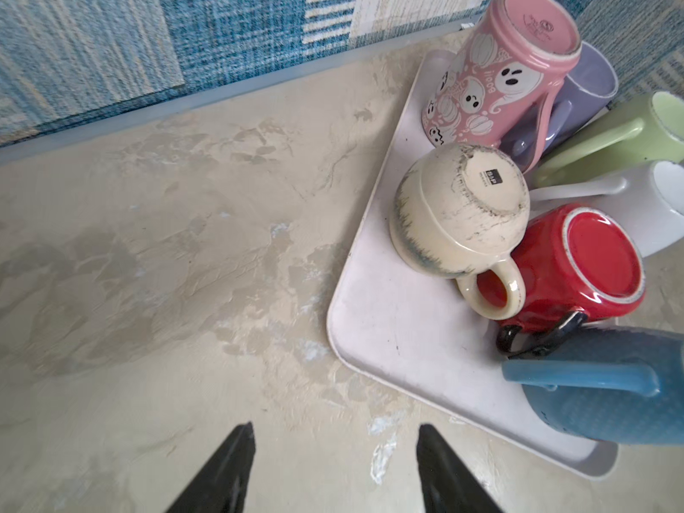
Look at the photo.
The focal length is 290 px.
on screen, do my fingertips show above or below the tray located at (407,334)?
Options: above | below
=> below
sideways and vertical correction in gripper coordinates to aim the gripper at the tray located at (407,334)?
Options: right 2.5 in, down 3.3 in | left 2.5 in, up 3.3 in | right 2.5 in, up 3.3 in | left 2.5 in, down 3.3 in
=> right 2.5 in, down 3.3 in
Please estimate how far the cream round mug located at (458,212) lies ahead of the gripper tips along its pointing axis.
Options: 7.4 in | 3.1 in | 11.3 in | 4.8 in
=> 4.8 in
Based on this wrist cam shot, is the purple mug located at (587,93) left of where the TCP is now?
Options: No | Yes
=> No
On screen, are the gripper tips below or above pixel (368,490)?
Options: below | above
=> above
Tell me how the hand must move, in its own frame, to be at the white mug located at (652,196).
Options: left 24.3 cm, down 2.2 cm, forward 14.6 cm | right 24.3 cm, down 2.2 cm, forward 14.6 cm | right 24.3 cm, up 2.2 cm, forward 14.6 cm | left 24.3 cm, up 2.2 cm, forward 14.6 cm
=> right 24.3 cm, up 2.2 cm, forward 14.6 cm
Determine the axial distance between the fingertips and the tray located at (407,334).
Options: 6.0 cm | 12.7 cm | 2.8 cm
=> 12.7 cm
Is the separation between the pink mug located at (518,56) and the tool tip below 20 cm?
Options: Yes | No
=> No
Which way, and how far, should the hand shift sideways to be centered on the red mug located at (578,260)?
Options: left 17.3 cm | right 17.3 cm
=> right 17.3 cm
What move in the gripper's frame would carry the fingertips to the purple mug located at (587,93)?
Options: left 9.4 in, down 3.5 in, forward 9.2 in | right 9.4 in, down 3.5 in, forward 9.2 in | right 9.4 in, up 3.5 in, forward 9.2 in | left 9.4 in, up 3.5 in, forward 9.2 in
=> right 9.4 in, up 3.5 in, forward 9.2 in
